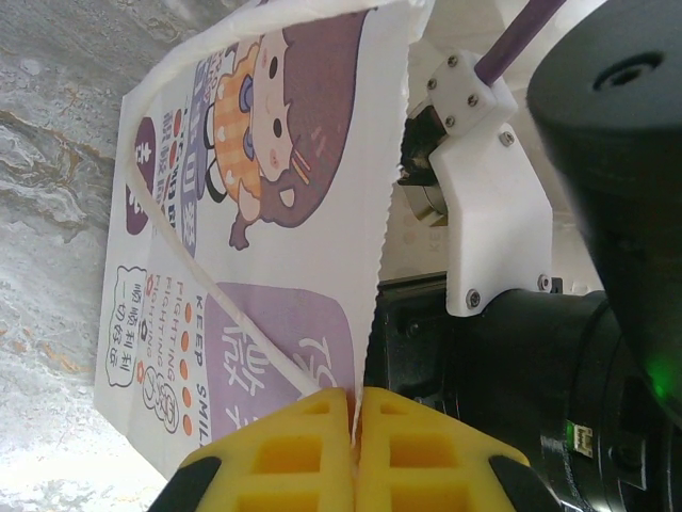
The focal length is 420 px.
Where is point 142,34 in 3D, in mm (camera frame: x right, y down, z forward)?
(-152, -165, 309)

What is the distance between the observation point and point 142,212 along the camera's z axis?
24.5cm

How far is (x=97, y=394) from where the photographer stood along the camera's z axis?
0.284 meters

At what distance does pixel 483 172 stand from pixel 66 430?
1.014 ft

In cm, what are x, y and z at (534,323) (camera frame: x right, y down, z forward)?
(5.3, 1.9, 11.8)

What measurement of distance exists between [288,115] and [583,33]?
79 millimetres

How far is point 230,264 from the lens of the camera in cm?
15.0

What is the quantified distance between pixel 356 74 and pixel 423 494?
8.6cm

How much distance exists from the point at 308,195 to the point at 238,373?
0.071 metres

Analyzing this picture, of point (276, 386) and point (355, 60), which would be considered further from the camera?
point (276, 386)

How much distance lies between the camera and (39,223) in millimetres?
273

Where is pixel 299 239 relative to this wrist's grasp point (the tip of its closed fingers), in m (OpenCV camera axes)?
(-0.014, -0.040, 0.022)

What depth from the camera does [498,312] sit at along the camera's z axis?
0.427 feet

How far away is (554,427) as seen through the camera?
0.340 feet

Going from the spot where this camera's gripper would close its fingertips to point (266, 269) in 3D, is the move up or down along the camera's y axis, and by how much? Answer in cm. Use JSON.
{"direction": "up", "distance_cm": 3.1}

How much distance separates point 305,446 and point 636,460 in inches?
2.90

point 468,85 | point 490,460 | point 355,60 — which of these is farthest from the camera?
point 468,85

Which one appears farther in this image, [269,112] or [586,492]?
[269,112]

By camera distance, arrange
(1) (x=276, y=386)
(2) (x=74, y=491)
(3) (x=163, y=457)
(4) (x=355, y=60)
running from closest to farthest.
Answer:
1. (4) (x=355, y=60)
2. (1) (x=276, y=386)
3. (3) (x=163, y=457)
4. (2) (x=74, y=491)

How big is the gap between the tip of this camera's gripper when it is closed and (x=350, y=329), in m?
0.019

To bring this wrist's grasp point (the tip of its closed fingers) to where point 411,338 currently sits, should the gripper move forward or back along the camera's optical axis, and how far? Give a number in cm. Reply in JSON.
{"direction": "forward", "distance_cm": 3.3}

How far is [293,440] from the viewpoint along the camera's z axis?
71 millimetres

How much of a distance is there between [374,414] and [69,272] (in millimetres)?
282

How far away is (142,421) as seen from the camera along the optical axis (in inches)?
8.93

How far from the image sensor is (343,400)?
3.27 inches

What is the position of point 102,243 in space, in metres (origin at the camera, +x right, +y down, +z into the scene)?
(-0.172, -0.009, 0.293)

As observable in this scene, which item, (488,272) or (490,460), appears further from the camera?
(488,272)
